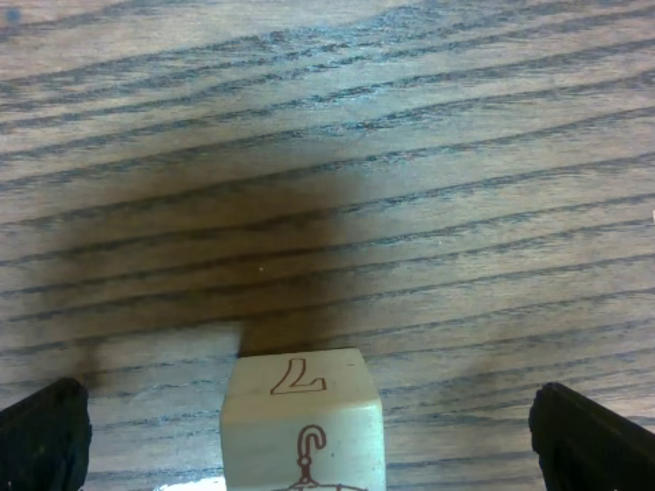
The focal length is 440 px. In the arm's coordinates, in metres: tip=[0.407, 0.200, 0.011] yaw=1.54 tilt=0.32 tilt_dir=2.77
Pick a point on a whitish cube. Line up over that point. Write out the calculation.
Whitish cube: pixel (302, 409)
Going straight down, the gripper lands at: (319, 405)
Offset right in the image ≈ -0.004 m
Offset up in the image ≈ 0.006 m
Image right, in the arm's axes = (cos(yaw), sin(yaw)) = (cos(1.54), sin(1.54)) = (0.031, 1.000)
Image up, in the arm's axes = (-sin(yaw), cos(yaw)) = (-1.000, 0.031)
Move = offset right · image right + offset up · image up = -0.004 · (0.031, 1.000) + 0.006 · (-1.000, 0.031) = (-0.006, -0.004) m
New position = tip + move = (0.407, 0.200) + (-0.006, -0.004) = (0.401, 0.196) m
Length of the move = √((-0.006)² + (-0.004)²) = 0.007 m
Lined up before moving (within 0.02 m)? 0.007 < 0.02, so yes
